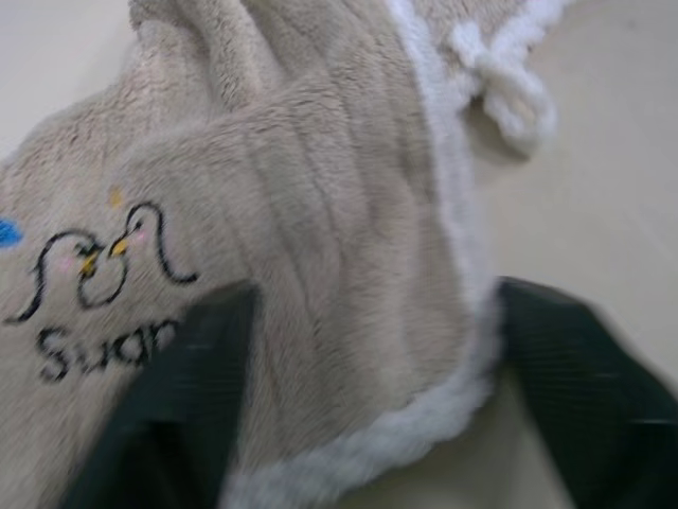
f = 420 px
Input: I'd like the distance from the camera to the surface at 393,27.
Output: 9.9 centimetres.
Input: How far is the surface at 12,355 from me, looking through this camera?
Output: 9.9 centimetres.
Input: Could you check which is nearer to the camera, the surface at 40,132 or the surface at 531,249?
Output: The surface at 531,249.
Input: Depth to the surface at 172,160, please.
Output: 10.8 centimetres.
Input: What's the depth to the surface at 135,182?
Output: 10.8 centimetres.
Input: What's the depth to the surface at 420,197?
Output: 9.7 centimetres.
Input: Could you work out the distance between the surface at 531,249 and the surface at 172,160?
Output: 9.1 centimetres.
